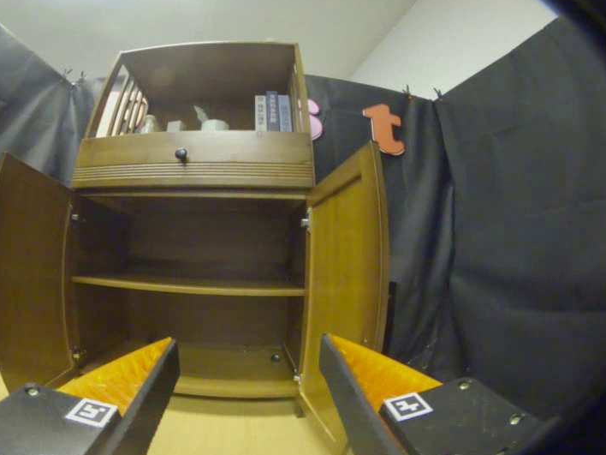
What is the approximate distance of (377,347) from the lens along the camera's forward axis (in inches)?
11.10

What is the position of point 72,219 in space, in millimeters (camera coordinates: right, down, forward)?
(-507, -20, 449)

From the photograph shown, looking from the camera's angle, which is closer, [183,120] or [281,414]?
[281,414]

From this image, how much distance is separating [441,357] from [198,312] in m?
1.09

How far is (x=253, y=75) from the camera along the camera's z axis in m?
0.85

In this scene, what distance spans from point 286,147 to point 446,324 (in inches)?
43.55

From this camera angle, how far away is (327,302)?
1.493ft

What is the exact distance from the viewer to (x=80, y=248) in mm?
484

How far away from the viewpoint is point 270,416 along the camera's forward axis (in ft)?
1.70

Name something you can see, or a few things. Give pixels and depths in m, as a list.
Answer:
- double-door shoe cabinet (196, 255): 0.836 m
- small dark knob (182, 155): 0.522 m

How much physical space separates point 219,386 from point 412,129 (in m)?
1.40

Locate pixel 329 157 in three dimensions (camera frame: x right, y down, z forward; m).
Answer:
(0.115, -0.322, 1.082)

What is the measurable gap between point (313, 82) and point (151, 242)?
1091mm

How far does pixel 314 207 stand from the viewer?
0.57 metres

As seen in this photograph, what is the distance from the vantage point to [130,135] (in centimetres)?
50.8

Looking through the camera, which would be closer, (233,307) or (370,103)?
(233,307)

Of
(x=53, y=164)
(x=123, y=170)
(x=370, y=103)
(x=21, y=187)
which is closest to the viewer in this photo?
(x=21, y=187)

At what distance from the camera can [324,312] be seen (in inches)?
18.23
